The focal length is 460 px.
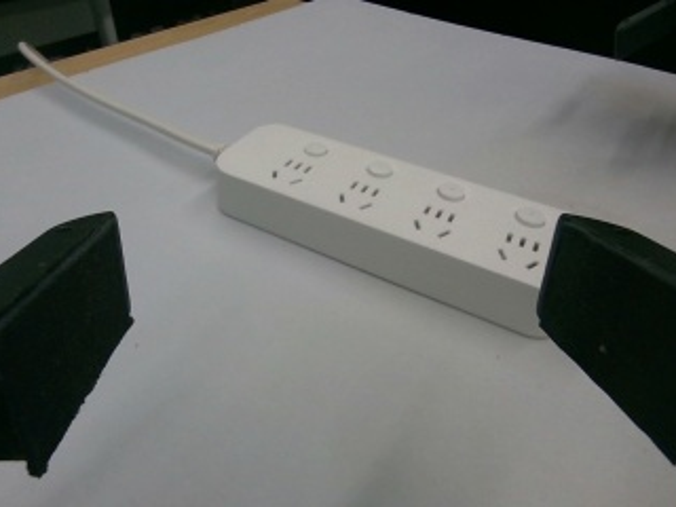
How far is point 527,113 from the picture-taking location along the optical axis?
0.42 m

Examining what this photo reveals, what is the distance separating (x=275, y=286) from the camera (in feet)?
0.78

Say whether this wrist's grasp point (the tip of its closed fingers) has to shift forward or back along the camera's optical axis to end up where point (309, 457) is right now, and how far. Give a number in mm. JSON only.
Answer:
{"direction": "forward", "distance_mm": 62}

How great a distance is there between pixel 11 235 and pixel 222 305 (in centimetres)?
13.8

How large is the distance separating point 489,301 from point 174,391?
0.15 meters

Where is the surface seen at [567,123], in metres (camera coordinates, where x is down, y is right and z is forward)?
(-0.110, 0.193, 0.404)

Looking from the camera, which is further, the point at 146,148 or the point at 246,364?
the point at 146,148

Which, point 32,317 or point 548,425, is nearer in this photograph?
point 32,317

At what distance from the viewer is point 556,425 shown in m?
0.19

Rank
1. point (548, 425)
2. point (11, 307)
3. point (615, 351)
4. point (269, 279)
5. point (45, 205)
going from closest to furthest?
point (11, 307)
point (615, 351)
point (548, 425)
point (269, 279)
point (45, 205)

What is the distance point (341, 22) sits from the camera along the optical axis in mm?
583

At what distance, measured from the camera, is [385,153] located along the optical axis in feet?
1.14

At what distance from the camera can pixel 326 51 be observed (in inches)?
19.74

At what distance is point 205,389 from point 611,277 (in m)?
0.16

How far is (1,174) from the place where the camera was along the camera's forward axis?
0.952ft

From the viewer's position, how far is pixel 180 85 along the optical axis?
412mm

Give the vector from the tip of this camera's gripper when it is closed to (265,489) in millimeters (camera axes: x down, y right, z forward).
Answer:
(83, -27, 52)

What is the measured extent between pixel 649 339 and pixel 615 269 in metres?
0.01

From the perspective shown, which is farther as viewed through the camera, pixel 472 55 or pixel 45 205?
pixel 472 55

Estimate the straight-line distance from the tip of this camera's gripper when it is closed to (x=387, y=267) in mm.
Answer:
132

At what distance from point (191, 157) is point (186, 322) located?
0.15 m

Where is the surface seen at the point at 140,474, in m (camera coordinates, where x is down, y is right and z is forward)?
(0.081, -0.073, 0.162)

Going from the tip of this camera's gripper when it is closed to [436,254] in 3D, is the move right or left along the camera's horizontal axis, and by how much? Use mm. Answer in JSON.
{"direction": "right", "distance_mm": 46}

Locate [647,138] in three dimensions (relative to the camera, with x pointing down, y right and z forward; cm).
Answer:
(-9.4, 25.1, 39.4)

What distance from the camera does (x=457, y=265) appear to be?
0.22 meters

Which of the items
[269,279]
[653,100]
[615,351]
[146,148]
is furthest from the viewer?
[653,100]

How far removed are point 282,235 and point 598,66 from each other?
44.0cm
